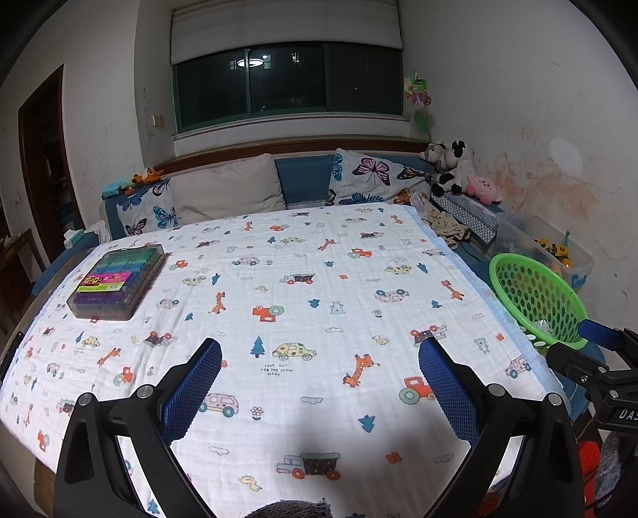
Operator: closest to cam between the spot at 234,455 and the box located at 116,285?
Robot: spot at 234,455
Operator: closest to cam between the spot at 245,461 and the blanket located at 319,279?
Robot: spot at 245,461
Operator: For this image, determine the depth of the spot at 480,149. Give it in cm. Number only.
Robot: 107.8
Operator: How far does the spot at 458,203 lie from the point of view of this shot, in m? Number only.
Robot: 1.148
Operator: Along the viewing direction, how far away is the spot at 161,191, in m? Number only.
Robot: 1.117
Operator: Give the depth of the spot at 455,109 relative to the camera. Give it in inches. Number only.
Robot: 45.9
